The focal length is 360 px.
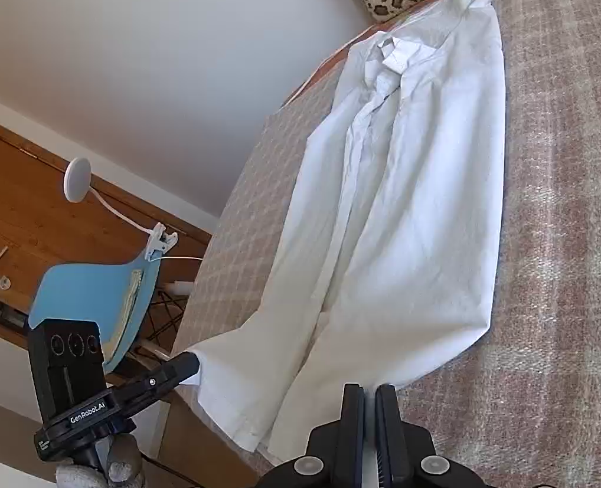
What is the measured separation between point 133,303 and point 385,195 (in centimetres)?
95.7

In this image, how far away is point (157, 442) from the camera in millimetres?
1836

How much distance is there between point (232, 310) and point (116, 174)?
5.273 ft

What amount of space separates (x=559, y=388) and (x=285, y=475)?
0.096m

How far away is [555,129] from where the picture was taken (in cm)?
14.7

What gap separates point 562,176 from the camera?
13.3cm

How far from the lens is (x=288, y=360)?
0.233 metres

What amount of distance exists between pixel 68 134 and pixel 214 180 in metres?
0.933

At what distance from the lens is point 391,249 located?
0.199 m

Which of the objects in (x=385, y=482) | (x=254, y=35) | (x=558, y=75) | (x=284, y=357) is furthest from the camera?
(x=254, y=35)

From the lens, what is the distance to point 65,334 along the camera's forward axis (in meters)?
0.279

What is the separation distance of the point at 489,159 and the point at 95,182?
72.82 inches

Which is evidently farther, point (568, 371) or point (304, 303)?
point (304, 303)

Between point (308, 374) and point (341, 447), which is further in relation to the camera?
point (308, 374)

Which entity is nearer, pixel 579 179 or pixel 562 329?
pixel 562 329

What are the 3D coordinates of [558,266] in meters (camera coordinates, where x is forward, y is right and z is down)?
(0.117, 0.100, 0.006)

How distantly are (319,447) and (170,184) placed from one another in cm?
177.3

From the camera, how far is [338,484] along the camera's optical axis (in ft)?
0.226

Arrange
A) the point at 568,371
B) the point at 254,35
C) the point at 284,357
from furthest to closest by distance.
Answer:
the point at 254,35 > the point at 284,357 > the point at 568,371

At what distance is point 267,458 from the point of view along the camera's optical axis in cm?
20.9

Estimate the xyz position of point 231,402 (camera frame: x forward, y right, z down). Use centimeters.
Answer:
(25.0, -5.5, 11.5)

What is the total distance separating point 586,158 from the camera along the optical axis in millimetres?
125

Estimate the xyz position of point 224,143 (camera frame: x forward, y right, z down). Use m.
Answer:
(1.230, -0.274, -0.354)
